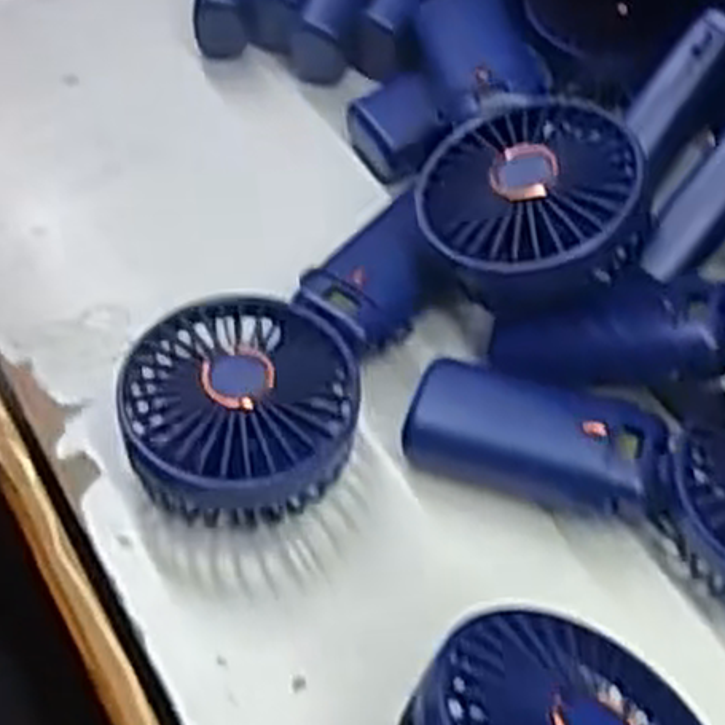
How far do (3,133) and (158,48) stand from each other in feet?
0.299

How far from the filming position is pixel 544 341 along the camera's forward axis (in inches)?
19.00

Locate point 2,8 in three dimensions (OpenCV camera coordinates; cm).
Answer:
(-19.6, -19.2, 66.6)

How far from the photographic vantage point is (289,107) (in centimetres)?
61.8

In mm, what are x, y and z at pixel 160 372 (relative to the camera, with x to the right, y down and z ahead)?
(-75, 3, 469)

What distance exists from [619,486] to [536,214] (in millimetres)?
103

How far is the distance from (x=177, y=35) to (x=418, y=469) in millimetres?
290

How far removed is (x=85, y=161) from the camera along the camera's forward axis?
59.7cm

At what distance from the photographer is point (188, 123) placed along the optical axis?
0.609 metres

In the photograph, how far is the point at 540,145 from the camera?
483 mm

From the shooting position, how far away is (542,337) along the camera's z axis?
1.590 feet

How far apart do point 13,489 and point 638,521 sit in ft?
0.816

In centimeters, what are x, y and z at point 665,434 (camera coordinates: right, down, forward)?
(11.0, 2.5, 46.9)

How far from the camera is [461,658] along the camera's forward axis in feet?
1.142

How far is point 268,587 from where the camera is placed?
471 millimetres

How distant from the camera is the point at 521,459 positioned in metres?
0.470

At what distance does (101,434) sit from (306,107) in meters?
0.203
